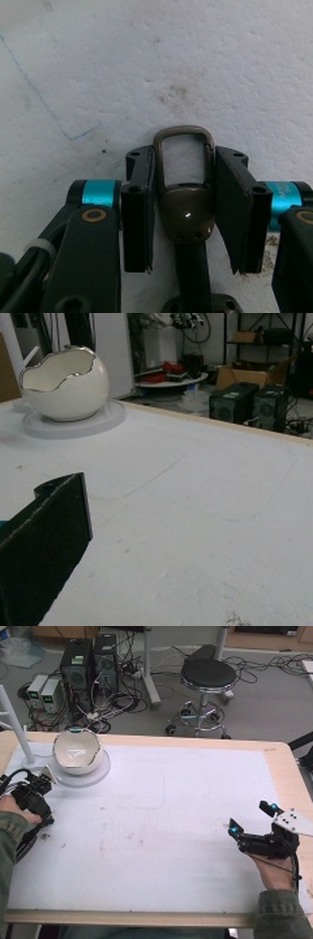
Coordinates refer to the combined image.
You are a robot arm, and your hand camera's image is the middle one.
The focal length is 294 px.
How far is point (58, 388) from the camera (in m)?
0.413
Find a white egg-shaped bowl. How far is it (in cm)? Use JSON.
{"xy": [64, 383], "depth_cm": 41.3}
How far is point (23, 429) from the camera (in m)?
0.484
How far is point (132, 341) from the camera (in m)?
2.839
